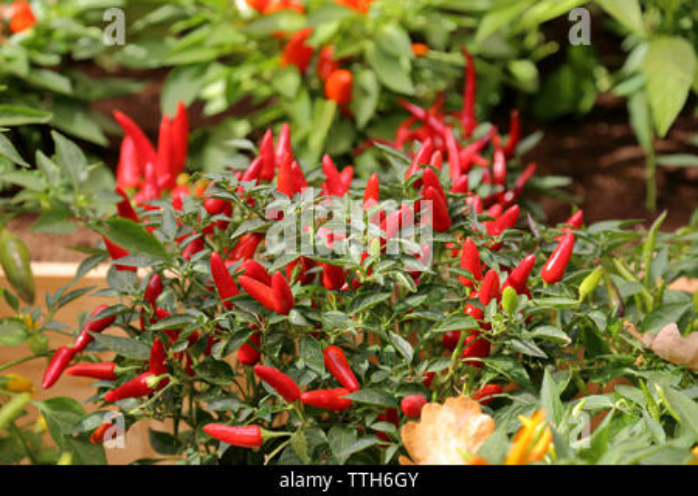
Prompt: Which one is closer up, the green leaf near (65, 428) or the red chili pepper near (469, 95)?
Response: I'd say the green leaf.

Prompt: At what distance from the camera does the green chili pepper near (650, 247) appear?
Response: The green chili pepper near (650, 247) sits about 56.7 cm away.

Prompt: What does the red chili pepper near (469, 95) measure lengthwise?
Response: Estimated 5.8 cm.

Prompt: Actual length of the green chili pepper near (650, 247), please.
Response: Looks like 4.1 cm.

